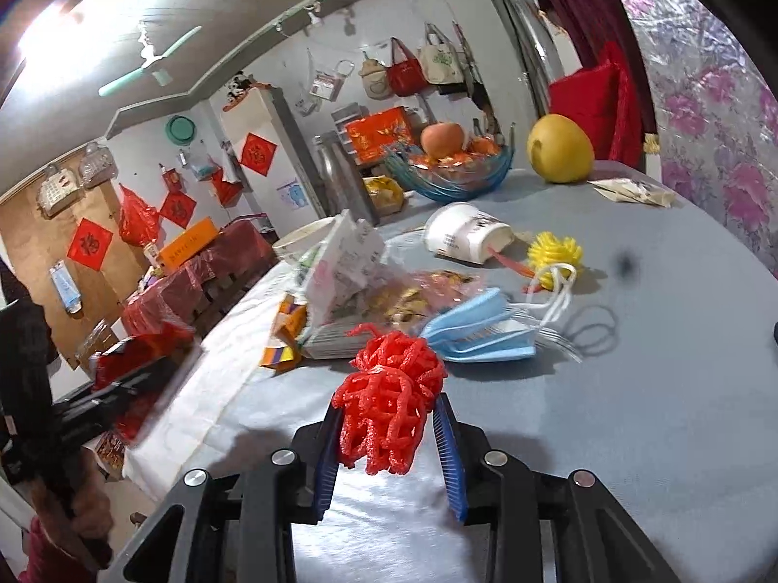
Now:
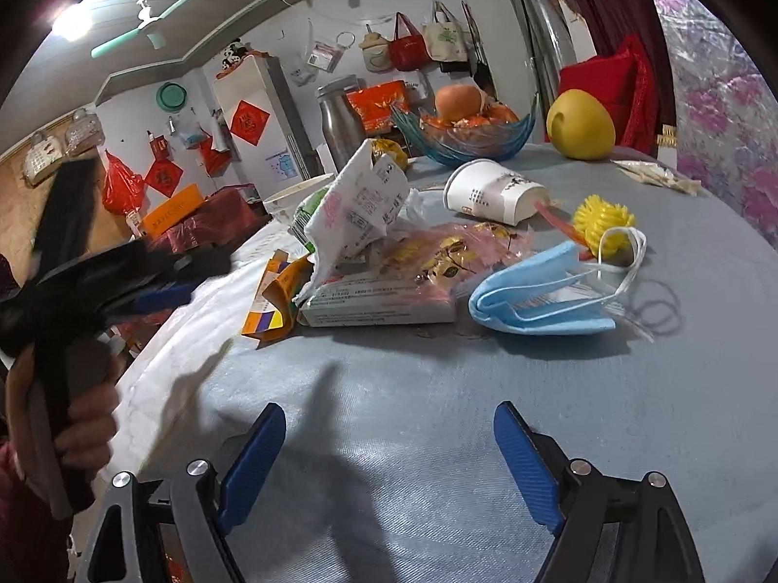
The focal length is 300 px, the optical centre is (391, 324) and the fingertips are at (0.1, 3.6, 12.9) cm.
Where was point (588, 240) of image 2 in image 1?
[537, 275]
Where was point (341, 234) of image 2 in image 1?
[330, 289]
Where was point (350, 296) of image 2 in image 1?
[339, 336]
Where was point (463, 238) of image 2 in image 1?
[419, 289]
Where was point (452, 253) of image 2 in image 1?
[409, 302]
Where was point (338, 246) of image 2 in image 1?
[330, 298]
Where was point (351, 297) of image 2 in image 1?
[340, 336]
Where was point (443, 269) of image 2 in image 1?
[401, 316]
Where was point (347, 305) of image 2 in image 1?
[338, 342]
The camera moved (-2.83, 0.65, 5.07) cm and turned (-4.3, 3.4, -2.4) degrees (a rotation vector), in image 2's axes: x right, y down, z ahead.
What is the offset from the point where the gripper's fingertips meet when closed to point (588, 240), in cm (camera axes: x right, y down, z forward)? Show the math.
Same point in image 1: (537, 275)
Lens distortion: too large to triangulate
Depth by eye ≈ 17.0 cm
Right of the camera ≈ 13.8 cm
Down from the camera ≈ -5.9 cm
Offset = (right, down, depth) - fingertips = (13.8, -5.9, 17.0) - (0.1, 3.6, 12.9) = (13.7, -9.5, 4.1) cm
Between the fingers? no
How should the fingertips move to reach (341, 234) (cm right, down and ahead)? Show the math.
Same point in image 1: (330, 289)
Lens distortion: small
Corrected for the turn = (330, 289) rotated by (4.3, -3.4, 2.4) degrees = (312, 262)
Shift in x = 312 - 341 = -29 px
Pixels from centre = 312 - 391 = -79 px
Depth = (focal length × move right - pixels from centre × move ahead) / shift = (300 × (-2.83) - (-79) × 5.07) / (-29) = (-849 - (-400.53)) / (-29) = -448.47 / (-29) = 15.5 cm
Right of the camera ≈ -2.7 cm
Down from the camera ≈ -4.9 cm
Offset = (right, down, depth) - fingertips = (-2.7, -4.9, 15.5) - (0.1, 3.6, 12.9) = (-2.8, -8.5, 2.6) cm
Between the fingers? no
